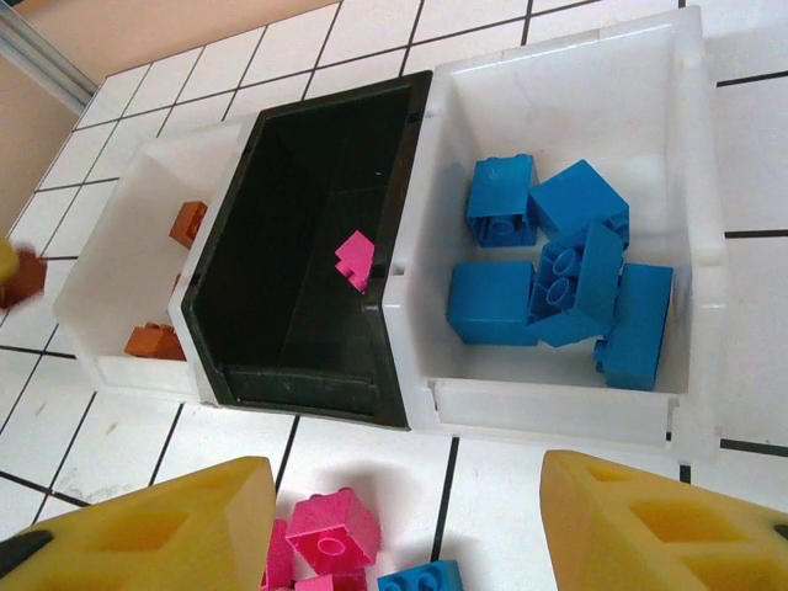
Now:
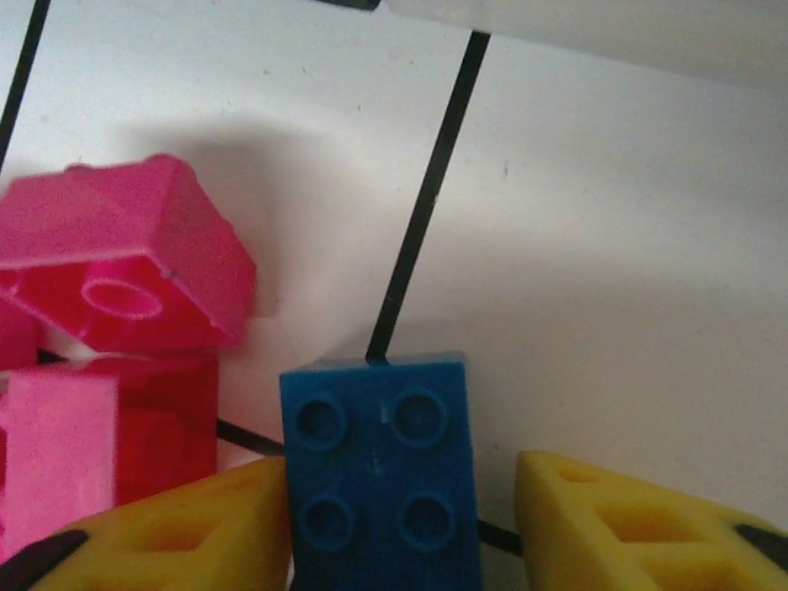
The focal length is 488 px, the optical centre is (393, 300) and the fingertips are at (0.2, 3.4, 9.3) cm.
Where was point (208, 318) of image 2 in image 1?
[363, 552]
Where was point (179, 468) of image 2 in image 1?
out of view
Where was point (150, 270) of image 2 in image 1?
[343, 532]
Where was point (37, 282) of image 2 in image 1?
[303, 541]
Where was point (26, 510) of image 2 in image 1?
out of view
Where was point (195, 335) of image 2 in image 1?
[357, 561]
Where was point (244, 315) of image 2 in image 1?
[376, 551]
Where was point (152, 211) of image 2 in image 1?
[344, 509]
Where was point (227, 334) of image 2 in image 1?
[369, 560]
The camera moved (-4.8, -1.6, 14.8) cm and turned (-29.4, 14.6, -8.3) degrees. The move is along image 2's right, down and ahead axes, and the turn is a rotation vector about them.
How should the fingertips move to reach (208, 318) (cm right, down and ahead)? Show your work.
In image 1: (363, 552)
Lens distortion: too large to triangulate
Depth ≈ 8.9 cm
Right of the camera = (x − centre x) × depth / focal length = (208 − 393) × 8.9 / 488 = -3.4 cm
Down from the camera = (y − centre y) × depth / focal length = (318 − 300) × 8.9 / 488 = 0.3 cm
From the fingertips = (right, down, depth) − fingertips = (-3.4, 0.3, 8.9) − (0.2, 3.4, 9.3) = (-3.6, -3.1, -0.4) cm
Between the fingers? no
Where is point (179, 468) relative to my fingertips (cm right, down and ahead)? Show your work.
In image 1: out of view, so can't triangulate
Depth ≈ 9.1 cm
Right of the camera = (x − centre x) × depth / focal length = (179 − 393) × 9.1 / 488 = -4.0 cm
Down from the camera = (y − centre y) × depth / focal length = (468 − 300) × 9.1 / 488 = 3.1 cm
From the fingertips = (right, down, depth) − fingertips = (-4.0, 3.1, 9.1) − (0.2, 3.4, 9.3) = (-4.2, -0.3, -0.2) cm
Between the fingers? maybe
